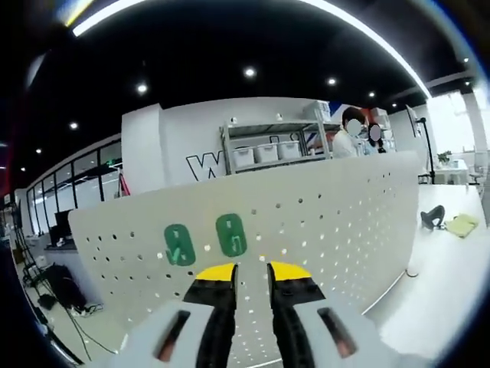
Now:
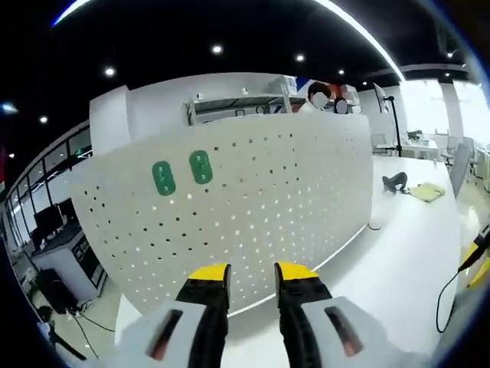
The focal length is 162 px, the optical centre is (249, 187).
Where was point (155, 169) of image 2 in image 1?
[169, 234]
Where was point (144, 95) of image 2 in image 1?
[177, 115]
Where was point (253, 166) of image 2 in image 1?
[301, 233]
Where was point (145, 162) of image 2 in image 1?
[156, 222]
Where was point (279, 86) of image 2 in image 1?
[313, 111]
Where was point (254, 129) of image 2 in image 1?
[306, 183]
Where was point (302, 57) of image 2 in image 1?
[333, 81]
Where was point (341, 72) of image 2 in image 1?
[372, 95]
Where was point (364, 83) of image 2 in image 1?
[394, 104]
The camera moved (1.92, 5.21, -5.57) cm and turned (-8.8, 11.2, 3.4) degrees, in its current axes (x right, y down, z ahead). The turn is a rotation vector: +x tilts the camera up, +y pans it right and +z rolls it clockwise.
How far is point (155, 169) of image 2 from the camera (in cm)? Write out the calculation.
Same point in image 1: (169, 234)
Lens distortion: too large to triangulate
Estimated depth ≈ 18.2 cm
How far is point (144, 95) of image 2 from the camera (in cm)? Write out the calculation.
Same point in image 1: (177, 115)
Lens distortion: too large to triangulate
Estimated depth ≈ 194.1 cm
